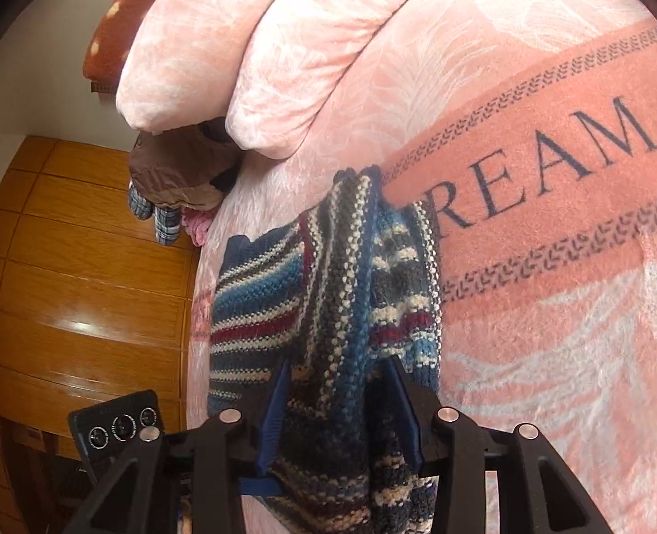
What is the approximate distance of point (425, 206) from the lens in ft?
0.558

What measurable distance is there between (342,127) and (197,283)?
2.552ft

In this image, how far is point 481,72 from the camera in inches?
5.89

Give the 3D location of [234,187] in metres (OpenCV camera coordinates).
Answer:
(-0.256, -0.221, 0.711)

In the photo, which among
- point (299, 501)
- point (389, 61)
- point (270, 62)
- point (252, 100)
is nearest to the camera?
point (299, 501)

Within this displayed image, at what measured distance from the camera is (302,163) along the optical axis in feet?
1.149

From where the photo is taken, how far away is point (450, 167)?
171 mm

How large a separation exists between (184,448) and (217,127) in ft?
2.415

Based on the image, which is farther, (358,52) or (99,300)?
(99,300)

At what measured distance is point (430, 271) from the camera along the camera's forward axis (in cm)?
14.4

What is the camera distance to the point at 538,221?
0.369 ft

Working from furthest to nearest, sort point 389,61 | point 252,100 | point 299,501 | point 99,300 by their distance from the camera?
point 99,300 > point 252,100 > point 389,61 > point 299,501

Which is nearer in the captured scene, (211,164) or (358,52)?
(358,52)

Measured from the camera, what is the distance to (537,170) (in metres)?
0.116

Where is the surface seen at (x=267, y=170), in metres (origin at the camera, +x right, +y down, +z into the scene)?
(-0.110, -0.175, 0.472)

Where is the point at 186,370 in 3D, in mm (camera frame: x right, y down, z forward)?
(-1020, 709, 1687)

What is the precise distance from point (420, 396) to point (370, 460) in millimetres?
50

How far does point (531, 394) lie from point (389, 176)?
0.192 m

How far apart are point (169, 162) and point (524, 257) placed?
0.836m

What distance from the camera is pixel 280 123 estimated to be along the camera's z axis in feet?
1.158

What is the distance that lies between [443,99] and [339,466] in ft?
0.826

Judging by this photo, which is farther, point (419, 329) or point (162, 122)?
point (162, 122)

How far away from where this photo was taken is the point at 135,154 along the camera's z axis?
0.654m
